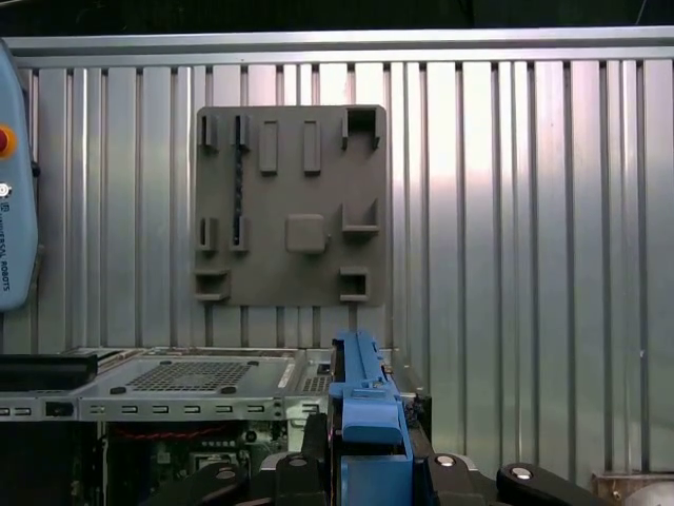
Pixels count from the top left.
> closer to camera: the spot at x=302, y=409 or the spot at x=210, y=220?
spot at x=302, y=409
> How much distance separates the camera from the spot at x=506, y=422? I need it in cm. A rough figure will do. Digits only.
45
> What's the z-distance of the spot at x=494, y=409 from the camera? I need it in cm. A rough figure will do. Digits only.
45
> Please tell me the depth of the spot at x=458, y=300 as seen from the camera. I need it in cm. A rough figure will do. Digits only.
45
